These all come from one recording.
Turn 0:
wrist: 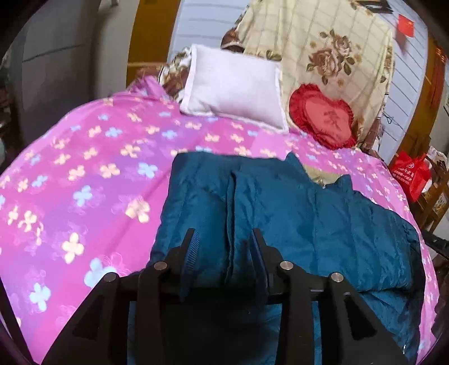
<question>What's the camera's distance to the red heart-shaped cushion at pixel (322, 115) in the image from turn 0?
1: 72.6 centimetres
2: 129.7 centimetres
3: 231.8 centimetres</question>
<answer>1</answer>
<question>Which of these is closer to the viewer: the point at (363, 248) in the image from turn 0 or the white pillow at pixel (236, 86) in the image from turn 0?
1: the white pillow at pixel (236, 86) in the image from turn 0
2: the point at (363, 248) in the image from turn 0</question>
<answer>2</answer>
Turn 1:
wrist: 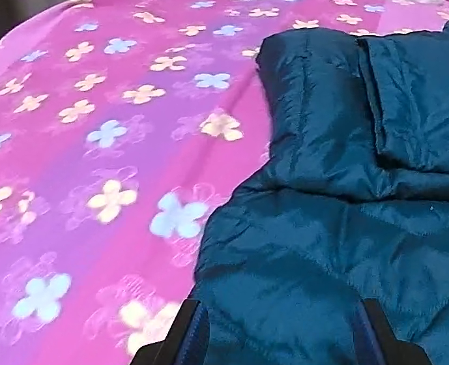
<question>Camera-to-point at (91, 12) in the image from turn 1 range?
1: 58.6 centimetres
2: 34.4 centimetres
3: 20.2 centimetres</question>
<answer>1</answer>
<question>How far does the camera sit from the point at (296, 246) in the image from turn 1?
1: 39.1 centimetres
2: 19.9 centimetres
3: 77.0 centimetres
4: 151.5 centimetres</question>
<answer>2</answer>
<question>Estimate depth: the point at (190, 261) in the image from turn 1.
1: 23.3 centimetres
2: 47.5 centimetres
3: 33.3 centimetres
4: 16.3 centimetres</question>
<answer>1</answer>
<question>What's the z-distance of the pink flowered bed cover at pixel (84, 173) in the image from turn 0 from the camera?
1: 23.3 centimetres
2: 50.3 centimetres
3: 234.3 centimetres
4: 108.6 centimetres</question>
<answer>1</answer>
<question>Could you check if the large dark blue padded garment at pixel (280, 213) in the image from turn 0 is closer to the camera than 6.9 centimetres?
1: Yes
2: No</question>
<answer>2</answer>
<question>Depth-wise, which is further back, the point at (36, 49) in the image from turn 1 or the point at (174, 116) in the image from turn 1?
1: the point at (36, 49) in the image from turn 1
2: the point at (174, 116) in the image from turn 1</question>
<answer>1</answer>
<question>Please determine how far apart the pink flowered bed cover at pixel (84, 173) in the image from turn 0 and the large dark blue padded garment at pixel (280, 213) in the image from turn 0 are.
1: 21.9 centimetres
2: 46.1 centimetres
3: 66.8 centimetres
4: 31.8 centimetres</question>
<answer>4</answer>
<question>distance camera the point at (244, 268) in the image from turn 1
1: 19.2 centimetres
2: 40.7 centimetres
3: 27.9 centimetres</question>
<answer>1</answer>
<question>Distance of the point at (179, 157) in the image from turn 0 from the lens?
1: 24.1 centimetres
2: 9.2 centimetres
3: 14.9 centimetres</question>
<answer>1</answer>
